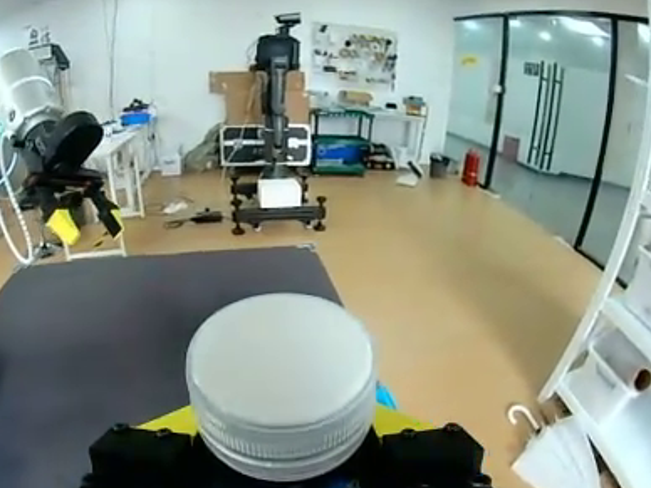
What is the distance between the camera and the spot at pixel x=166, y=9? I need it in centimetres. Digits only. 317.4
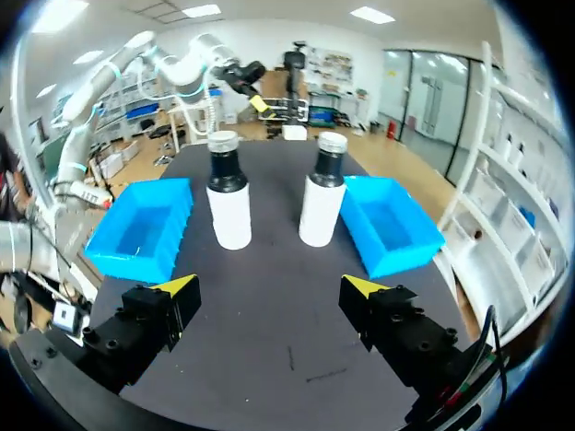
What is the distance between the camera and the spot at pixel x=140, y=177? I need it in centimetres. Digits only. 186.8
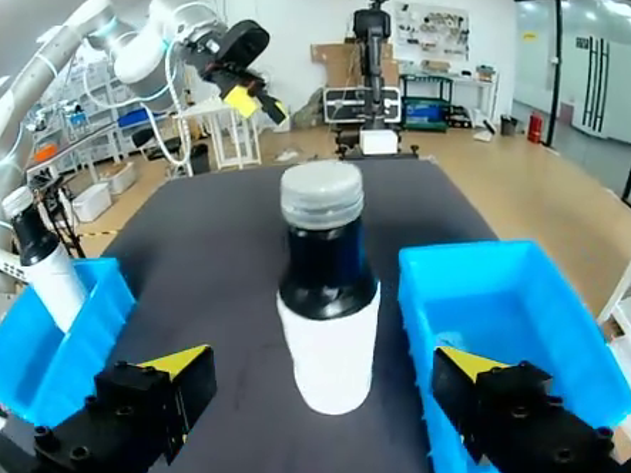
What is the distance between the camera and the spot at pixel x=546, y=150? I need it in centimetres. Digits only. 299.0
